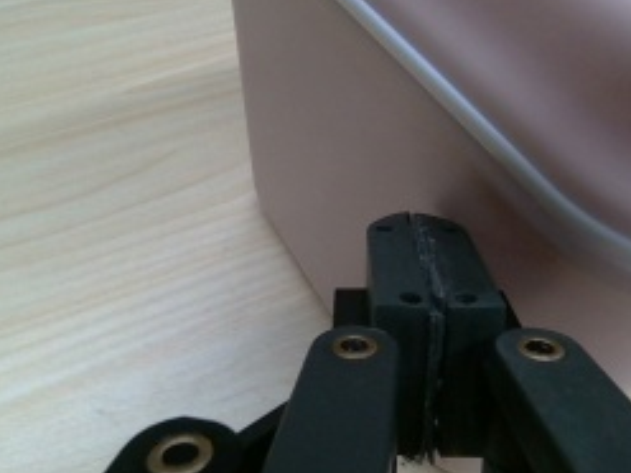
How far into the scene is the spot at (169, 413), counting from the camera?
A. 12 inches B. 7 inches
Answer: B
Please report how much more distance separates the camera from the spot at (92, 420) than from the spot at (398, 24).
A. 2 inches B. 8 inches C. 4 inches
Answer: C
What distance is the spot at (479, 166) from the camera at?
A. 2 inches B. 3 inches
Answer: B
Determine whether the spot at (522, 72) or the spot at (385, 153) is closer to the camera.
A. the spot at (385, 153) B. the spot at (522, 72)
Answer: B
